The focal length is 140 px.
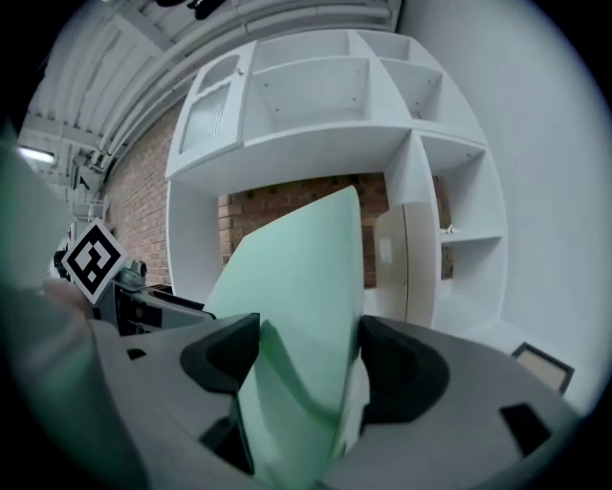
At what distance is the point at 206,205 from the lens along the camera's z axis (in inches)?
19.55

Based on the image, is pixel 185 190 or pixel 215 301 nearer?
pixel 215 301

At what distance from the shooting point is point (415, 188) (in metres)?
0.284

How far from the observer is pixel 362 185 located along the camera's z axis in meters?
0.542

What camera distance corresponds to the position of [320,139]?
0.965 feet

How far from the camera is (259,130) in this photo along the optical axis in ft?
1.223

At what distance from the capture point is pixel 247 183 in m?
0.489

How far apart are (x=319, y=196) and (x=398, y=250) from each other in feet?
1.300

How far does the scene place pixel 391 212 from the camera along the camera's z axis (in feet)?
0.908

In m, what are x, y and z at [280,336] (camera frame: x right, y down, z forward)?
(-0.018, 0.059, 0.083)

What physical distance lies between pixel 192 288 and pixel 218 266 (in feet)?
0.524

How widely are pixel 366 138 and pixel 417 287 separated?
0.348 metres

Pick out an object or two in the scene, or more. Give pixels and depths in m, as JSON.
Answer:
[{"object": "green book", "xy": [300, 316], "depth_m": 0.085}]

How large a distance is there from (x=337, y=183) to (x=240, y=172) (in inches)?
14.43

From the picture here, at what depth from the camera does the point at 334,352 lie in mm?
63

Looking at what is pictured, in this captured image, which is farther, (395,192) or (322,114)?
(322,114)

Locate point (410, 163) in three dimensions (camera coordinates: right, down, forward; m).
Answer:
(0.248, -0.200, 0.280)

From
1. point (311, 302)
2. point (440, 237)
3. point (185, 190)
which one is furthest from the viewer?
point (185, 190)
